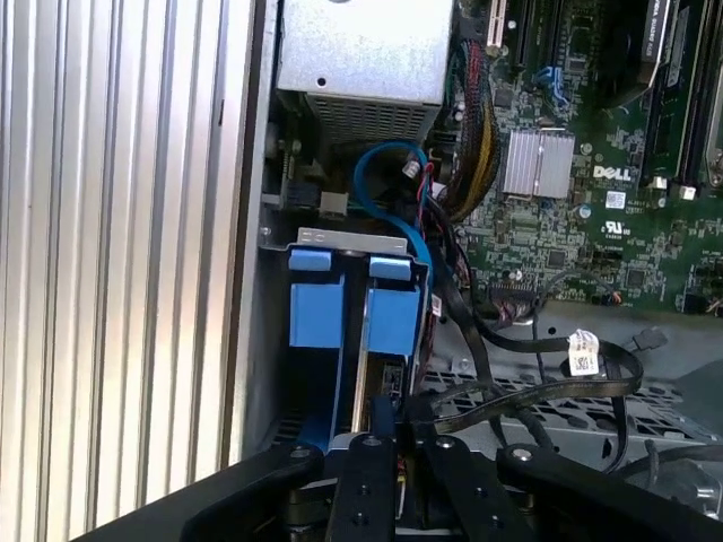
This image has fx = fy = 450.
**Question:** I'd like the distance from the camera to the silver box at (362, 51). Tell me briefly.
**Answer:** Close to 164 millimeters.

**Question:** I want to know how far pixel (17, 440) is from the camera. Tell me briefly.
**Answer:** That's 355 millimeters.

